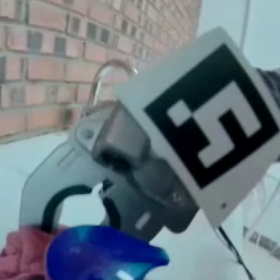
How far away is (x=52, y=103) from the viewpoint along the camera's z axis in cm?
50.2

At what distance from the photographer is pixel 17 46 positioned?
36.1cm

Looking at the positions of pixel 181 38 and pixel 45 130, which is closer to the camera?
pixel 45 130

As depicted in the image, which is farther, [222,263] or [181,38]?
[181,38]

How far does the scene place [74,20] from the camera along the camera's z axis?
0.489 m

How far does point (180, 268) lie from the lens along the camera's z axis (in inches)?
10.58

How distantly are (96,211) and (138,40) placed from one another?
736mm

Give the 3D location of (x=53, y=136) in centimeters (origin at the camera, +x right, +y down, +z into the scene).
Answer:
(-23.8, -1.6, 52.8)

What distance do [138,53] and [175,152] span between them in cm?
85.4

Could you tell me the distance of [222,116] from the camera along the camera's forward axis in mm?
100

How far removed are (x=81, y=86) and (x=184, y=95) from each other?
1.803 ft

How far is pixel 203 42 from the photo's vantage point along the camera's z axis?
0.097 meters

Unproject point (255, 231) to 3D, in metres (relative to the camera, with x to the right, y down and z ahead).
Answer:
(0.814, 0.564, 1.256)

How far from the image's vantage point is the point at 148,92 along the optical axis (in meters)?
0.099

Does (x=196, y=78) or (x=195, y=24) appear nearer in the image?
(x=196, y=78)

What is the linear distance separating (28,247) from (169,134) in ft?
0.326

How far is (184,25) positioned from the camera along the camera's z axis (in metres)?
1.363
